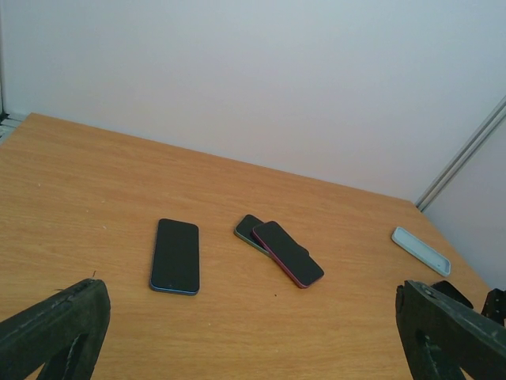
1. Am I right that the phone @ 175,271 is wider than 5.6 cm?
Yes.
2. how far away is the phone @ 175,271 from the camera in this shot
(in cm) Answer in a sentence.
The camera is 45.7 cm from the phone @ 175,271.
